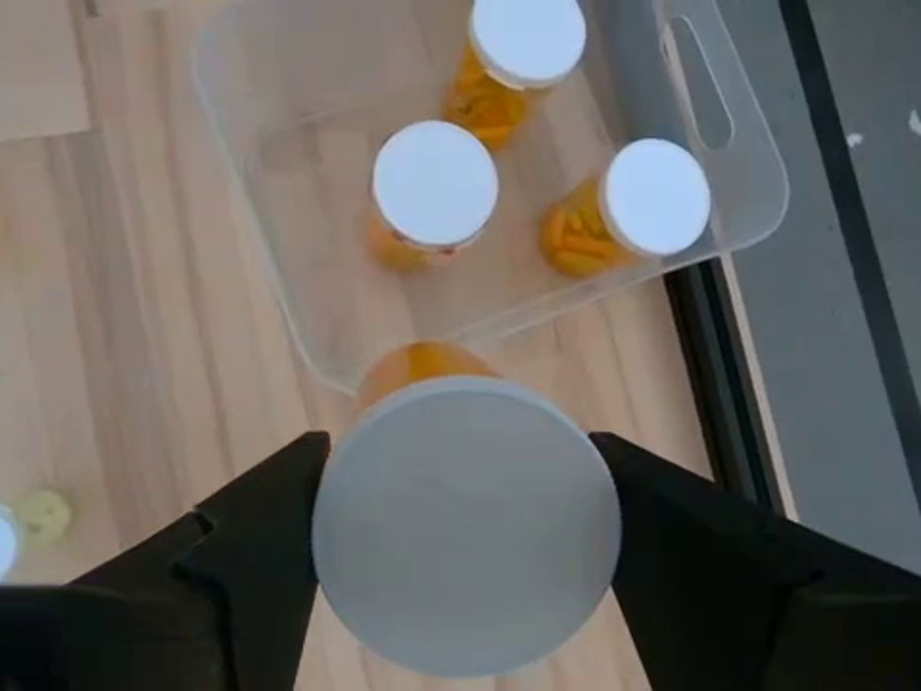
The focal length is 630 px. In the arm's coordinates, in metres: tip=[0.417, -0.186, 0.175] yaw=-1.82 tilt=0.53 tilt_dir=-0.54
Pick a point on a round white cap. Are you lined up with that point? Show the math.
Round white cap: at (469, 509)
Going straight down, the gripper lands at: (471, 454)
Error right in the picture ≈ -0.006 m
Error up in the picture ≈ -0.008 m
Picture right, in the arm's axes = (cos(yaw), sin(yaw)) = (cos(-1.82), sin(-1.82)) = (-0.247, -0.969)
Picture up, in the arm's axes = (-sin(yaw), cos(yaw)) = (0.969, -0.247)
Move = error right · picture right + error up · picture up = -0.006 · (-0.247, -0.969) + (-0.008) · (0.969, -0.247) = (-0.006, 0.008) m
Target = tip + move = (0.417, -0.186) + (-0.006, 0.008) = (0.411, -0.178) m
Length of the move = √((-0.006)² + 0.008²) = 0.010 m
Lined up (within 0.02 m)? 0.010 < 0.02, so yes
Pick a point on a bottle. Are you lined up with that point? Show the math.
Bottle: at (630, 219)
Going straight down, the gripper lands at: (471, 454)
Error right in the picture ≈ 0.089 m
Error up in the picture ≈ 0.084 m
Picture right, in the arm's axes = (cos(yaw), sin(yaw)) = (cos(-1.82), sin(-1.82)) = (-0.247, -0.969)
Picture up, in the arm's axes = (-sin(yaw), cos(yaw)) = (0.969, -0.247)
Move = error right · picture right + error up · picture up = 0.089 · (-0.247, -0.969) + 0.084 · (0.969, -0.247) = (0.059, -0.107) m
Target = tip + move = (0.417, -0.186) + (0.059, -0.107) = (0.476, -0.293) m
Length of the move = √(0.059² + (-0.107)²) = 0.122 m
Lined up (within 0.02 m)? 0.122 ≥ 0.02, so no
